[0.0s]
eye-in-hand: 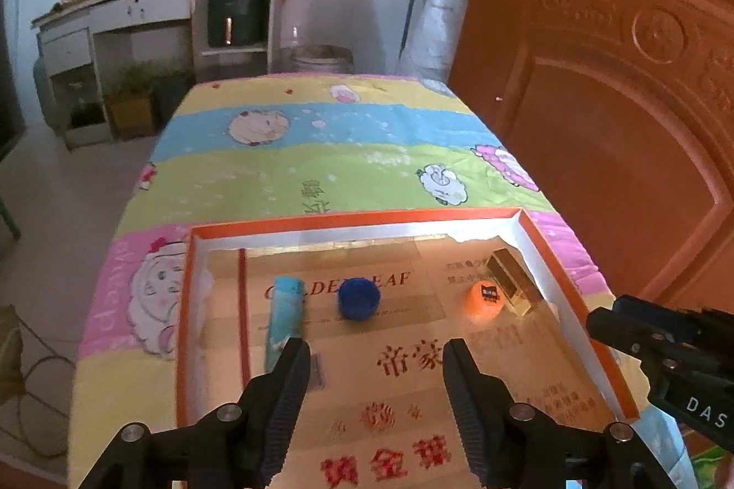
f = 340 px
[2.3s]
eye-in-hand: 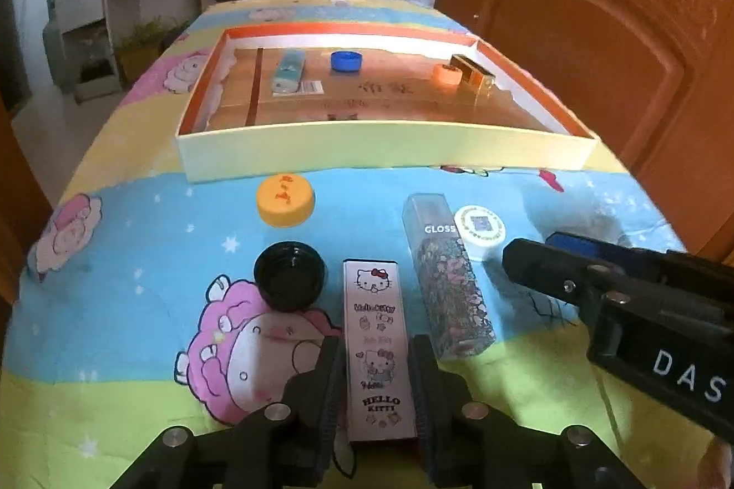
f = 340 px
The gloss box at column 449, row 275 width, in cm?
2.5 cm.
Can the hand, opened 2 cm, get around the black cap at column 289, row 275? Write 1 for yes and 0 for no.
0
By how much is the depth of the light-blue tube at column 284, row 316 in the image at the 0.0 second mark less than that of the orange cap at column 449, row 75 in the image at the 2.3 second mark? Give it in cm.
7.8 cm.
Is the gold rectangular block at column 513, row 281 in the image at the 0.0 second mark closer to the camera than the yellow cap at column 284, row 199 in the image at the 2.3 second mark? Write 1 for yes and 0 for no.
0
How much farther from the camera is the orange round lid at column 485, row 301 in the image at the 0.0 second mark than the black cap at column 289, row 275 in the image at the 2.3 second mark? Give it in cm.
11.3 cm.
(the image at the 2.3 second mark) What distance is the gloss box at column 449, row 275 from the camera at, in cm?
14.1 cm.
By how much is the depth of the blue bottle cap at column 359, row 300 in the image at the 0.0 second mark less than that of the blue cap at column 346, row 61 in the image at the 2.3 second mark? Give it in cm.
4.0 cm.
